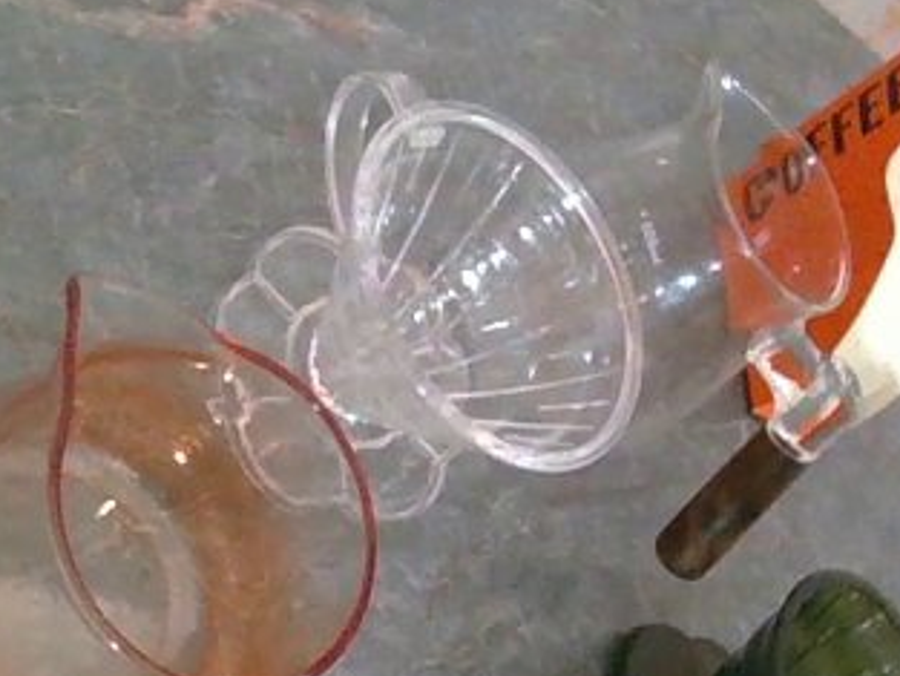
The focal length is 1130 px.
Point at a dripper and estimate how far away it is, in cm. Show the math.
Pixel: (513, 300)
Opposite edges: (218, 305), (847, 267)
Size in the image = √((847 − 218)² + (305 − 267)²) = 630 px
Actual size ≈ 21.1 cm
Distance = focal length × actual size / size in the image = 1130 × 21.1 / 630 = 37.8 cm
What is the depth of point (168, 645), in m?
0.303
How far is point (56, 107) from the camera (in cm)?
32.7
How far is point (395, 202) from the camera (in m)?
0.318
